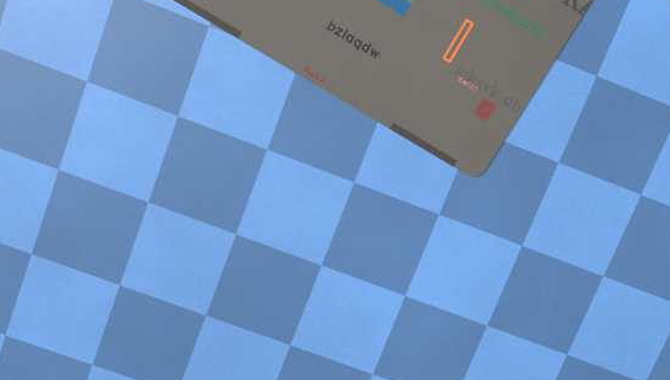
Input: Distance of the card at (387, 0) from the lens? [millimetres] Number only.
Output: 158
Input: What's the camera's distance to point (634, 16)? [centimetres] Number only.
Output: 15.9
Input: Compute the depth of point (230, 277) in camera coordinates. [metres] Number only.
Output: 0.172
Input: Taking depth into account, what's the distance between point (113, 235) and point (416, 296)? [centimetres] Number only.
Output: 7.4
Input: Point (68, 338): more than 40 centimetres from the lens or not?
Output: nope
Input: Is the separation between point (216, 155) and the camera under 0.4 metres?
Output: yep
